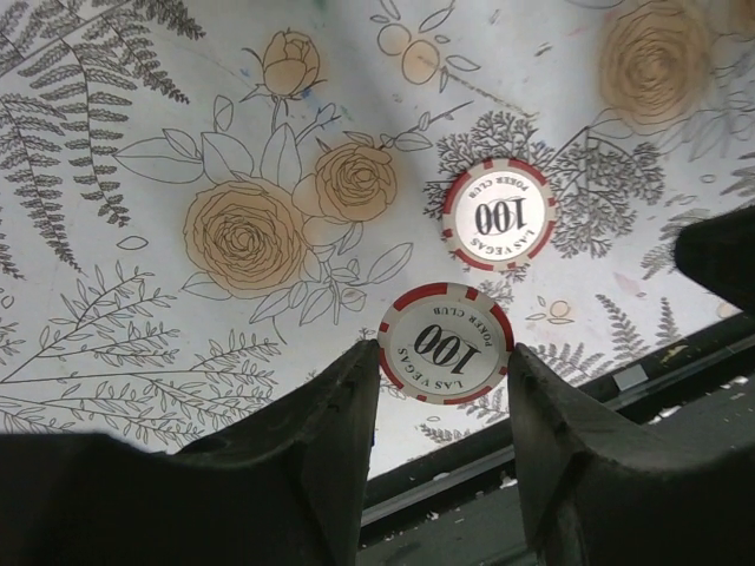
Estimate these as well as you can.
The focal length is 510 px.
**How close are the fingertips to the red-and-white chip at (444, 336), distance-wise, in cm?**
0.7 cm.

